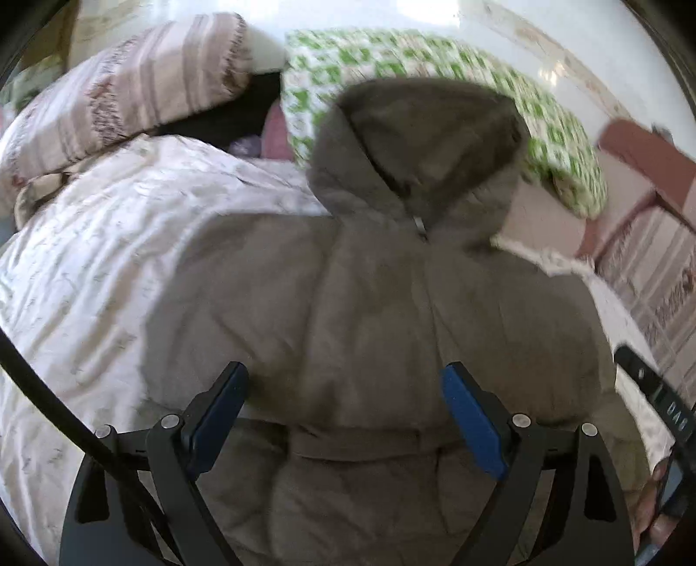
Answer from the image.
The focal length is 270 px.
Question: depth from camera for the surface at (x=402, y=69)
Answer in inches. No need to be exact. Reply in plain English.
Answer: 11in or so.

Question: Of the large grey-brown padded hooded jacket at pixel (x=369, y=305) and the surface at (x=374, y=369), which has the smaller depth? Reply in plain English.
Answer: Closer: the surface at (x=374, y=369)

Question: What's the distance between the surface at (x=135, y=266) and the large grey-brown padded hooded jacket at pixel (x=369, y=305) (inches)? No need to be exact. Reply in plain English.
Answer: 10in or so.

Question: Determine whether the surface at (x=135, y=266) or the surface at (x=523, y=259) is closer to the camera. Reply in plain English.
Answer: The surface at (x=135, y=266), by the look of it.

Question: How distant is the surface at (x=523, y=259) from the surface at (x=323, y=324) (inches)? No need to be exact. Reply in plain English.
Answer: approx 15in

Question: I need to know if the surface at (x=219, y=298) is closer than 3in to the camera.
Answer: no

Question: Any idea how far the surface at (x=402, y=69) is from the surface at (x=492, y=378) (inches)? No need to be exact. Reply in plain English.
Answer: Best guess: 16in.

